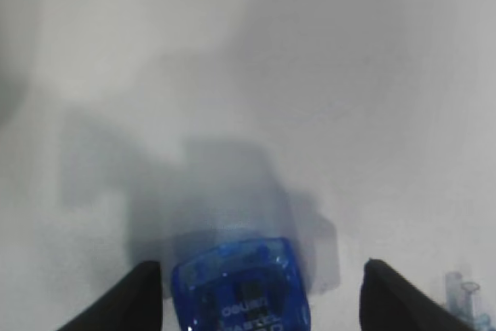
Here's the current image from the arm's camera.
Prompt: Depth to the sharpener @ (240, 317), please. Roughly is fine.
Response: 0.11 m

